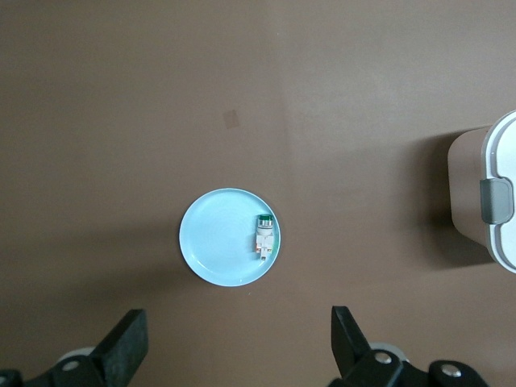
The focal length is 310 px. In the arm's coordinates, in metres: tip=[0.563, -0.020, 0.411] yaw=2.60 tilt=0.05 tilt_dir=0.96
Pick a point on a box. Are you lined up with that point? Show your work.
Box: at (504, 194)
Where the gripper would land: (256, 200)
Gap right in the image: about 0.347 m
Gap up in the image: about 0.023 m
Image right, in the arm's axes = (cos(yaw), sin(yaw)) = (cos(2.60), sin(2.60)) = (-0.857, 0.516)
Image up, in the arm's axes = (-sin(yaw), cos(yaw)) = (-0.516, -0.857)
Move = gap right * image right + gap up * image up = 0.347 * (-0.857, 0.516) + 0.023 * (-0.516, -0.857) = (-0.309, 0.159) m
Target = tip + move = (0.563, -0.020) + (-0.309, 0.159) = (0.254, 0.139) m
Length of the move = sqrt((-0.309)^2 + 0.159^2) = 0.348 m
Lined up (within 0.02 m)? 0.348 >= 0.02, so no
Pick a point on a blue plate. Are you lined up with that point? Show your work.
Blue plate: at (218, 258)
Where the gripper would land: (256, 200)
Gap right in the image: about -0.072 m
Gap up in the image: about -0.107 m
Image right, in the arm's axes = (cos(yaw), sin(yaw)) = (cos(2.60), sin(2.60)) = (-0.857, 0.516)
Image up, in the arm's axes = (-sin(yaw), cos(yaw)) = (-0.516, -0.857)
Move = gap right * image right + gap up * image up = -0.072 * (-0.857, 0.516) + (-0.107) * (-0.516, -0.857) = (0.117, 0.055) m
Target = tip + move = (0.563, -0.020) + (0.117, 0.055) = (0.680, 0.035) m
Length of the move = sqrt(0.117^2 + 0.055^2) = 0.129 m
Lined up (within 0.02 m)? 0.129 >= 0.02, so no
